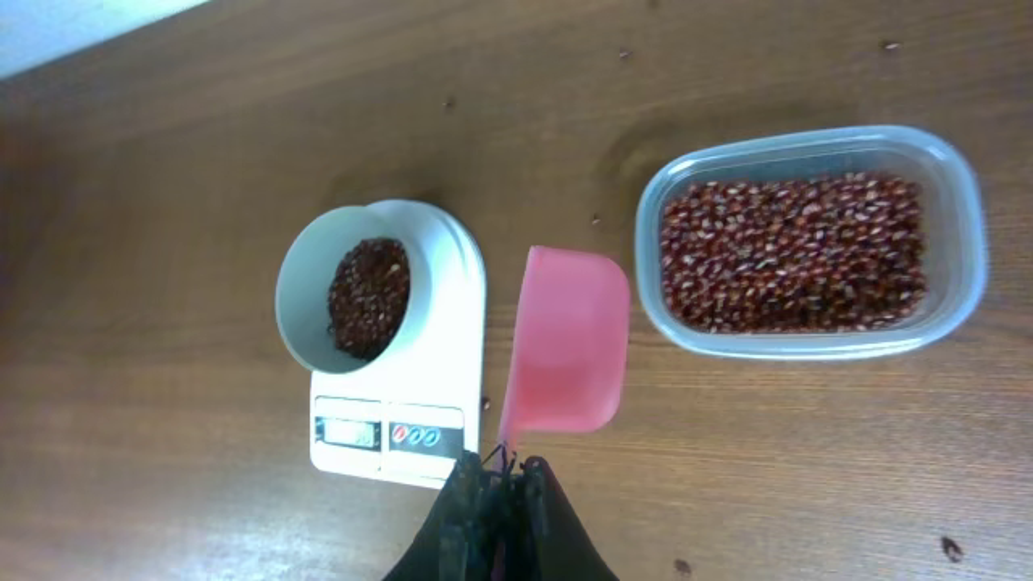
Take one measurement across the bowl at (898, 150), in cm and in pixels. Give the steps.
True span ≈ 12.1 cm
Edge pixels: (798, 132), (821, 358)
Span in the image = √((821 − 798)² + (358 − 132)²) = 227 px
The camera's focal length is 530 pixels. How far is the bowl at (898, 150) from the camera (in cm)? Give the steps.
Distance = focal length × true span / span in the image = 530 × 12.1 / 227 = 28.3 cm
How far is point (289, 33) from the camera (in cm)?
55.9
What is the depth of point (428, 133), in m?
0.47
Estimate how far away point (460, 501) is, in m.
0.07
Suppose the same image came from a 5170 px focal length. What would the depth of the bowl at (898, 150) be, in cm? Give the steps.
Distance = focal length × true span / span in the image = 5170 × 12.1 / 227 = 275.6 cm
